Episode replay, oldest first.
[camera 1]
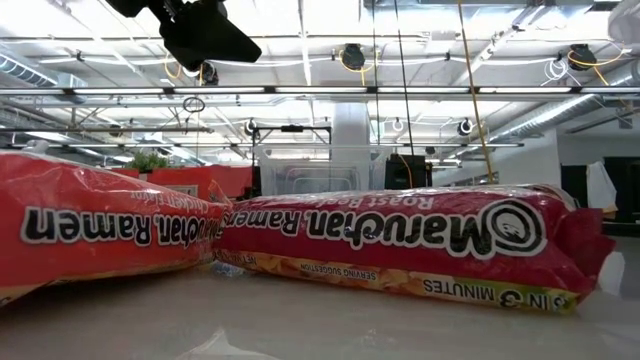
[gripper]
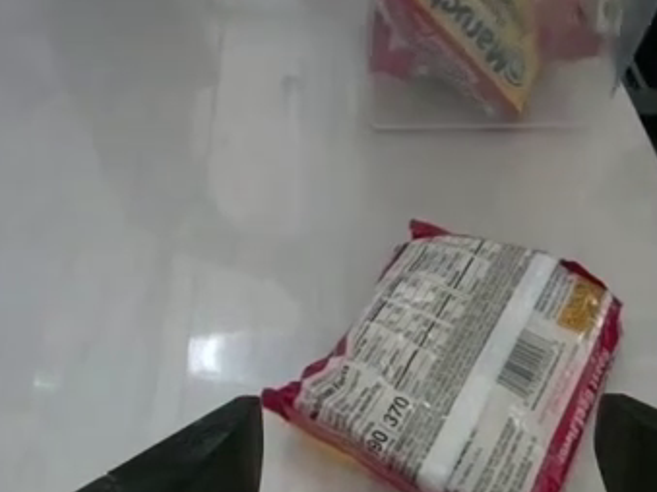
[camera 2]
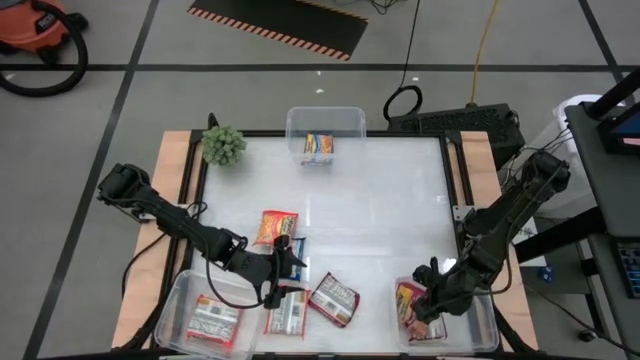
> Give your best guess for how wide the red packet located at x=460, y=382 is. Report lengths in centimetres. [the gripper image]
9.3 cm
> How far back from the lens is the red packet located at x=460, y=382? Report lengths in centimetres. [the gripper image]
Its depth is about 23.6 cm.
